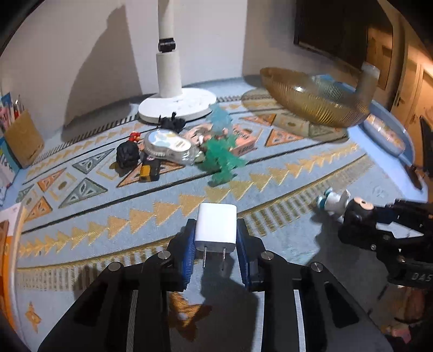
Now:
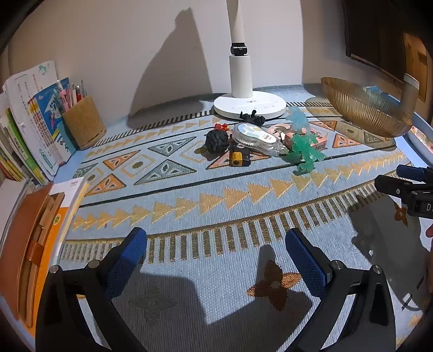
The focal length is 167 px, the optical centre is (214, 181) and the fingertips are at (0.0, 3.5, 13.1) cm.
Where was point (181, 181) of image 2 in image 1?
[94, 203]
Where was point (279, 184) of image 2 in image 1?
[189, 200]
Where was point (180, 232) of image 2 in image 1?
[92, 260]
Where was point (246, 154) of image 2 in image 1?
[156, 167]
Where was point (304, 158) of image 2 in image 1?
[222, 165]
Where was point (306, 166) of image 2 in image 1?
[221, 176]
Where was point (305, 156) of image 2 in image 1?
[222, 163]
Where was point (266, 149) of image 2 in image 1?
[179, 159]
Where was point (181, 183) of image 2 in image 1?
[94, 205]
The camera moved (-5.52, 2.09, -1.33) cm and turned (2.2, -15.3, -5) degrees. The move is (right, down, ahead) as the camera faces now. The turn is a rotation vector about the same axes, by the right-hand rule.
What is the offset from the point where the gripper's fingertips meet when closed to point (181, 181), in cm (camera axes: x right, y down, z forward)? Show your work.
In image 1: (94, 203)
Lens distortion: too large to triangulate
Estimated depth ≈ 19.7 cm
Right of the camera = (x - centre x) × depth / focal length = (181 - 214) × 19.7 / 167 = -3.9 cm
Down from the camera = (y - centre y) × depth / focal length = (181 - 181) × 19.7 / 167 = 0.0 cm
Offset = (right, down, depth) - fingertips = (-3.9, 0.0, 19.7) - (0.0, 3.5, 13.1) = (-3.9, -3.5, 6.6) cm
Is that point where the fingertips would close? no
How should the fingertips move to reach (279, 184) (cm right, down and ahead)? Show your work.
In image 1: (189, 200)
Lens distortion: too large to triangulate
Estimated depth ≈ 17.5 cm
Right of the camera ≈ 7.2 cm
Down from the camera ≈ 0.4 cm
Offset = (right, down, depth) - fingertips = (7.2, 0.4, 17.5) - (0.0, 3.5, 13.1) = (7.2, -3.1, 4.4) cm
Is that point where the fingertips would close? no
